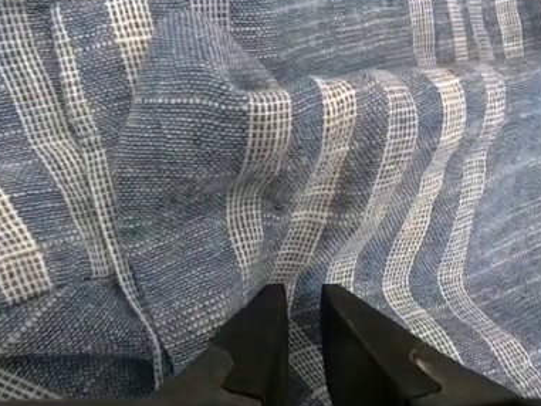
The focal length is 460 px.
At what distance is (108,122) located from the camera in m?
0.095

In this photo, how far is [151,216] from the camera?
9.6cm

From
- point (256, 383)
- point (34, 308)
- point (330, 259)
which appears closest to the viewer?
point (256, 383)

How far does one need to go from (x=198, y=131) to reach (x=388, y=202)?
2.19 inches

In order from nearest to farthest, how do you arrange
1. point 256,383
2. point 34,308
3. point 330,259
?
point 256,383
point 34,308
point 330,259

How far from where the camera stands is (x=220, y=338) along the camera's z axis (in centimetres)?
7.5

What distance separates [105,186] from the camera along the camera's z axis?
94mm

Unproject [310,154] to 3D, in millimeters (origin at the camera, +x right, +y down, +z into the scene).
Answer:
(9, -11, 105)

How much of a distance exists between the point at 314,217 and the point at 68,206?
2.20 inches

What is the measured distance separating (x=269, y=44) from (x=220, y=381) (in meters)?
0.084

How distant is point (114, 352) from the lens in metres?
0.089

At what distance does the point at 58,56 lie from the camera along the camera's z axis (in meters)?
0.093

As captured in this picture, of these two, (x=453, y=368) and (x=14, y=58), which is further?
(x=14, y=58)

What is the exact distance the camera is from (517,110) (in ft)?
0.463

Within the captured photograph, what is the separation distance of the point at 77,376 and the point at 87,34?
69 mm

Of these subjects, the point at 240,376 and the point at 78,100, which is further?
the point at 78,100

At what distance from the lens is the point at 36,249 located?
0.283 ft

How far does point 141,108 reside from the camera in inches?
3.69

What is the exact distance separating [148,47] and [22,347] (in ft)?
0.213

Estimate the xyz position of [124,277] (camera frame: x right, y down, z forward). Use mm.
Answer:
(-30, 15, 94)

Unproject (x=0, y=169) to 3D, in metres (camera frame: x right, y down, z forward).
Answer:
(-0.053, -0.007, 0.088)

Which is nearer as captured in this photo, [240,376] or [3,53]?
[240,376]
